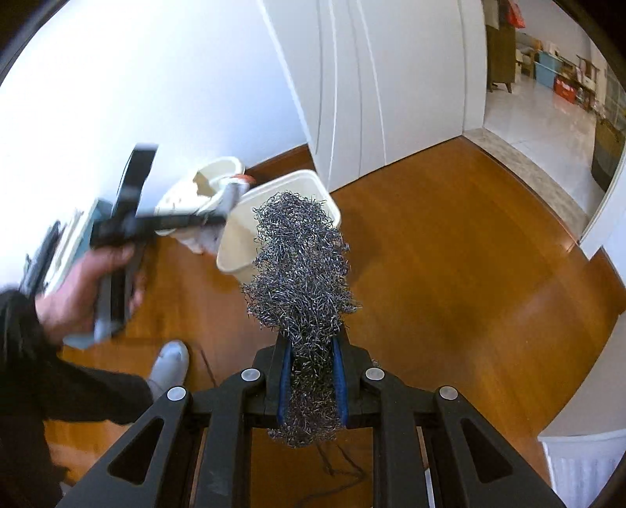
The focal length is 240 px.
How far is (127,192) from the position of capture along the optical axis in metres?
0.188

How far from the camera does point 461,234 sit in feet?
1.975

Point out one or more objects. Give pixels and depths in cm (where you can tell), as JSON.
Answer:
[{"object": "pale slipper", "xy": [168, 367], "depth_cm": 55.1}, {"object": "white door", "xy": [391, 78], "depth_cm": 57.2}, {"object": "dark sleeve", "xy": [21, 329]}]

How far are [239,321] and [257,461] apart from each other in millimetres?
380

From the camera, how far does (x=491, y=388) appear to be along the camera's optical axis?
0.372 m

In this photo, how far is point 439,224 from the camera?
0.642 m

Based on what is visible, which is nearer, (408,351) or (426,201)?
(408,351)

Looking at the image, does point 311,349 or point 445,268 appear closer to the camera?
point 311,349

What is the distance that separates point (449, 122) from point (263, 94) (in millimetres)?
788

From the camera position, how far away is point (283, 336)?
0.358 feet

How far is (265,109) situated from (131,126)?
52.2 centimetres

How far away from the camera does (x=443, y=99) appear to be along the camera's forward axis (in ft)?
2.260

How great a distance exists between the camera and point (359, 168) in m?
0.807

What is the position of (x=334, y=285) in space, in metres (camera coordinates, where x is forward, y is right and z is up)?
(0.121, 0.012, -0.008)

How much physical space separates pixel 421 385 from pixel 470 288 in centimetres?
27.0

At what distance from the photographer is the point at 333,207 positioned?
416 mm

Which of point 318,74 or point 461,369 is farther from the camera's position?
point 318,74

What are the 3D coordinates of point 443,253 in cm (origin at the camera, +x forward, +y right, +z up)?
(58.7, 35.9, 4.2)
